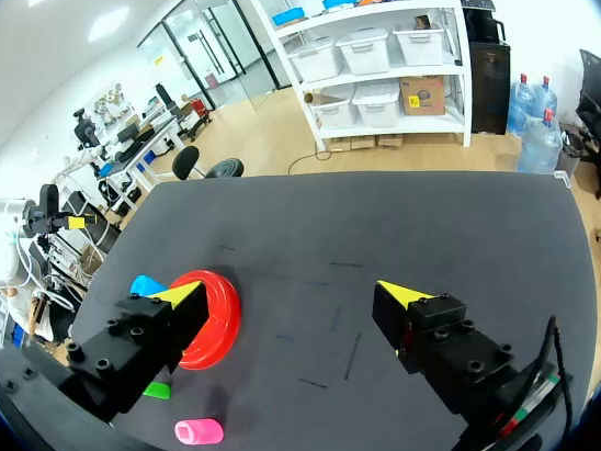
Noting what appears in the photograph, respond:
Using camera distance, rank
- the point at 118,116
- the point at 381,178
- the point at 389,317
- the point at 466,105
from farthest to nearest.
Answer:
the point at 118,116 → the point at 466,105 → the point at 381,178 → the point at 389,317

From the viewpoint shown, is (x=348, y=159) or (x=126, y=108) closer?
(x=348, y=159)

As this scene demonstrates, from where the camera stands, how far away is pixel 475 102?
3.408 feet

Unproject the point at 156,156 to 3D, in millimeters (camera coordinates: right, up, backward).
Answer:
(-3122, 1427, -4152)

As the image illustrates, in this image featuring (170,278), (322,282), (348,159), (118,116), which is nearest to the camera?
(322,282)

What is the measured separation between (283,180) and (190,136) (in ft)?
11.821

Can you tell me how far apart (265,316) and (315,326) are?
7.2 cm

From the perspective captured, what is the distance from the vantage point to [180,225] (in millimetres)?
520

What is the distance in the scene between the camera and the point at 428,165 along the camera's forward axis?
1289 mm

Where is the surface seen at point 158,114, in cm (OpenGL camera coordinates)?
(-263.0, 198.0, -332.7)

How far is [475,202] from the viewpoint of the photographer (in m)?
0.271

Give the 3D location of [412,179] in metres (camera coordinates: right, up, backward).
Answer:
(0.185, 0.073, -0.345)

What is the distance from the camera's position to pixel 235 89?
351.8cm

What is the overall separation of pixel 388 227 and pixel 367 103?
1259 millimetres

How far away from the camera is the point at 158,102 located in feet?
11.474

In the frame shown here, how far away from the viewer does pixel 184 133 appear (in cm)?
344.4

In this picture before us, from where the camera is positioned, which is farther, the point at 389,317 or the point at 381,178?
the point at 381,178

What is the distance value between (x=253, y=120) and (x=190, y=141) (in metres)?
1.353

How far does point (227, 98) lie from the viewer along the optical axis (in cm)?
371.2

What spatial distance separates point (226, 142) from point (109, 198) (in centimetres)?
245.9

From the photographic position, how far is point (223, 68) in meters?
3.211

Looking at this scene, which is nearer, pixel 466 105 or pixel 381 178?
pixel 381 178

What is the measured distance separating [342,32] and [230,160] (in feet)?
4.064
